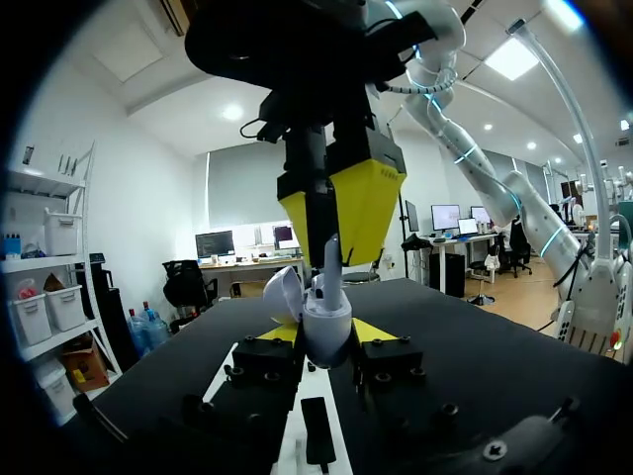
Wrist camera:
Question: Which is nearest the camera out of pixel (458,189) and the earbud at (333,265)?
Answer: Should be the earbud at (333,265).

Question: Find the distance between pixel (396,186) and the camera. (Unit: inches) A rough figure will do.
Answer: Estimated at 3 in.

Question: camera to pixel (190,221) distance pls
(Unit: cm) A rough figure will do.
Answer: I'd say 263 cm.

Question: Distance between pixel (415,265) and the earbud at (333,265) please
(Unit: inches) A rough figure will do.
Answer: Roughly 119 in.

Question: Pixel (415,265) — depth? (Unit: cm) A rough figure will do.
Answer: Depth: 280 cm.

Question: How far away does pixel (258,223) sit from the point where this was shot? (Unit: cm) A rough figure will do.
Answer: Looks like 276 cm.

